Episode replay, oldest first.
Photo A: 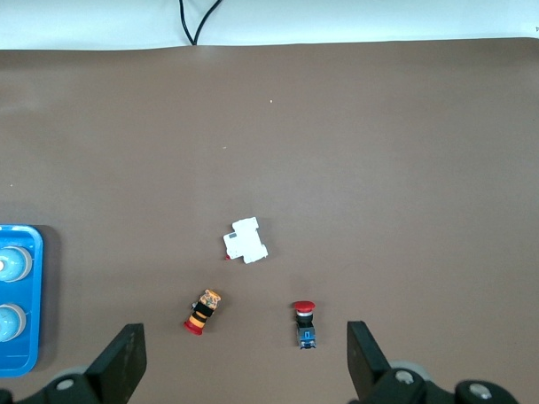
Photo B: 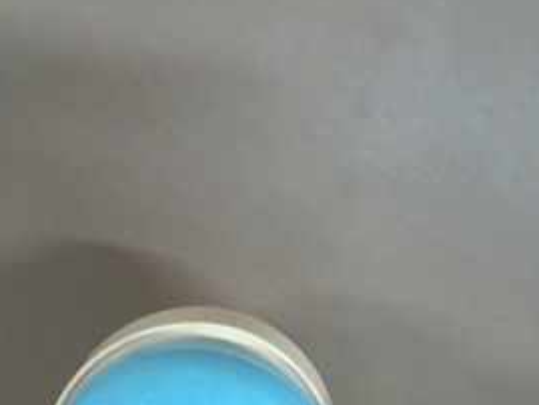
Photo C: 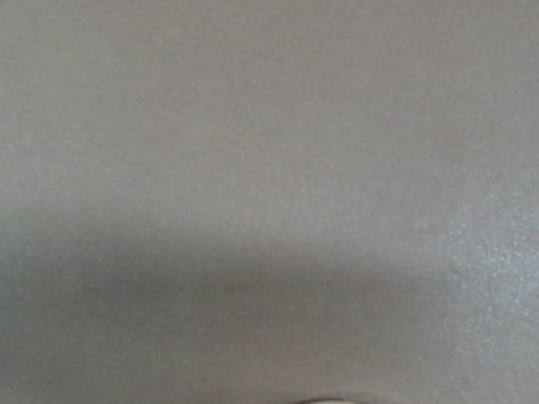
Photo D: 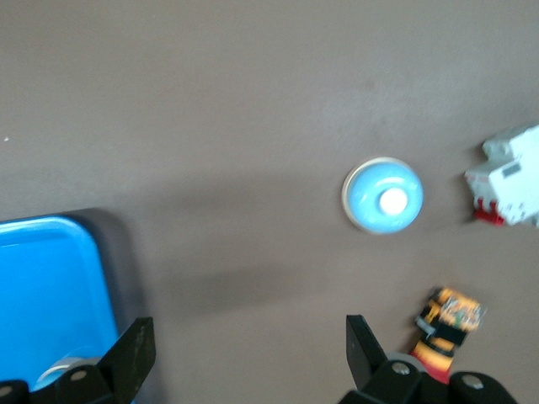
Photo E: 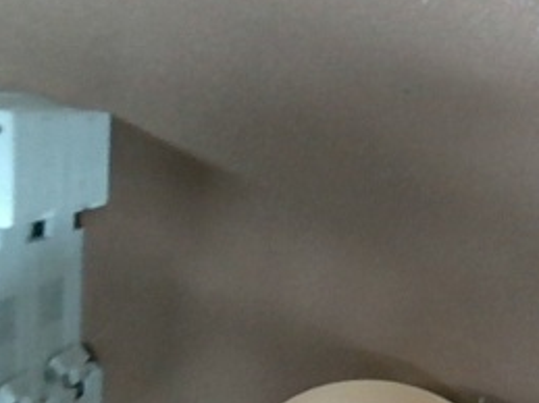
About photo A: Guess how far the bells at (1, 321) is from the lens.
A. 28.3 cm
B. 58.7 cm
B.
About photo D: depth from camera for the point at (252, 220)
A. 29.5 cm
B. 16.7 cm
A.
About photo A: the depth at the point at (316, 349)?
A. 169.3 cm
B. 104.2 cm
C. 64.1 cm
C.
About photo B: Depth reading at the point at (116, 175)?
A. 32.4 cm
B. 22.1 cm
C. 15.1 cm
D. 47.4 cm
B.
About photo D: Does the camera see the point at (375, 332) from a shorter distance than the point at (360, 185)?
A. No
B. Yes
A.
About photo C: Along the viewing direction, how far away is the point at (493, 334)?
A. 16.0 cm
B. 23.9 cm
A.
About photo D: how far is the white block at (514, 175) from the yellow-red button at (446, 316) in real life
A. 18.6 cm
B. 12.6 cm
B.
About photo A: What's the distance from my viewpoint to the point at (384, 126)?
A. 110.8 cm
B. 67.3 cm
B.
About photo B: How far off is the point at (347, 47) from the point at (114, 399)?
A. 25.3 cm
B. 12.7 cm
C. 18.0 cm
B.
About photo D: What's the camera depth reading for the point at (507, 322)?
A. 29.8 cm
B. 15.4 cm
A.
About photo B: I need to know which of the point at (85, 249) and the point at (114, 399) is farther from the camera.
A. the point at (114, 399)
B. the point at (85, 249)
B.
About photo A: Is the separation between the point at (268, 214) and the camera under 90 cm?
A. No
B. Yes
B.
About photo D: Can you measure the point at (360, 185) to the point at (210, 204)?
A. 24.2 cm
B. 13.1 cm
B.
